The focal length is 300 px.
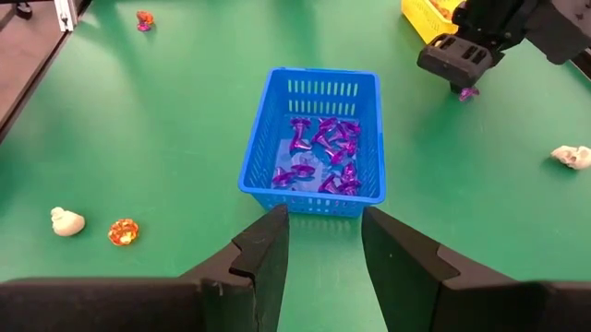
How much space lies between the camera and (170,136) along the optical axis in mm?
340

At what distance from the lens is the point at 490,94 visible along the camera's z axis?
1.213 feet

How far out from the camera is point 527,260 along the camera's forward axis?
0.24 meters

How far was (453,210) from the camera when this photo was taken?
0.895ft

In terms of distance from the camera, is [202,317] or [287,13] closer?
[202,317]

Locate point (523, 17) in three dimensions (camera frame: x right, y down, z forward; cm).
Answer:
(20.1, -13.5, 26.7)

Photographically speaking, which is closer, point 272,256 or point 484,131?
point 272,256

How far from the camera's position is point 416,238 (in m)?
0.08

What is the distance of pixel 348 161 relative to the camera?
306mm

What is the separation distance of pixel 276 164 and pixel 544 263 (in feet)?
0.80

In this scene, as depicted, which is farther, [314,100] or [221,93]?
[221,93]

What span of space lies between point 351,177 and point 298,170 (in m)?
0.05

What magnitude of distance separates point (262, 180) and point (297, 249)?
0.227 ft

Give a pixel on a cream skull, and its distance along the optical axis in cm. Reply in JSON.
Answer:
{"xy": [67, 221], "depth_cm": 25.9}

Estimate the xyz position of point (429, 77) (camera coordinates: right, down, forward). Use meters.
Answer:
(0.171, -0.117, 0.391)

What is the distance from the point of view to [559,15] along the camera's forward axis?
0.25 metres

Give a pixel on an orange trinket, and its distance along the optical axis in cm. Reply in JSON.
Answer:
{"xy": [123, 231], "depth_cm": 26.0}

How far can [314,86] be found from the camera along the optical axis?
32.1 cm

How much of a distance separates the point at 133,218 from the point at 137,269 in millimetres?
53
